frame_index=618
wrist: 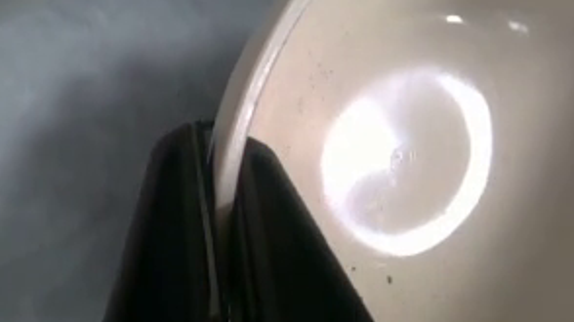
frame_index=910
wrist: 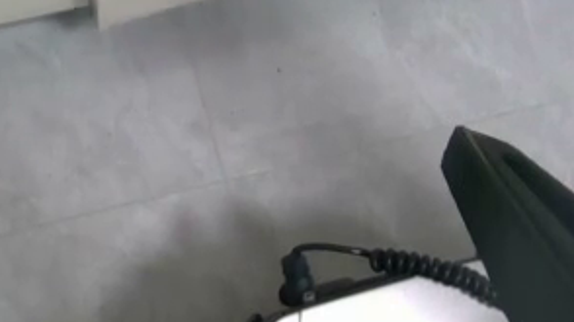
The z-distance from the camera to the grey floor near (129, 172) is 81.5 cm.
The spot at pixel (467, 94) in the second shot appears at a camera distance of 96.1 cm.
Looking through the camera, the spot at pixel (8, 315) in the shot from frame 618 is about 68.2 cm away.
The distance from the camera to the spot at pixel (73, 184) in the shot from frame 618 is 68.7 cm.
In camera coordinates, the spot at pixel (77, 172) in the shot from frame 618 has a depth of 68.7 cm.
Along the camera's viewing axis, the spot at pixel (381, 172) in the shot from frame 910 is 90.5 cm out.
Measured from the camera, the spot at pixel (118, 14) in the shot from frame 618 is 68.0 cm away.
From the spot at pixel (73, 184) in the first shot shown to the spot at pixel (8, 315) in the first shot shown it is 16.9 cm.
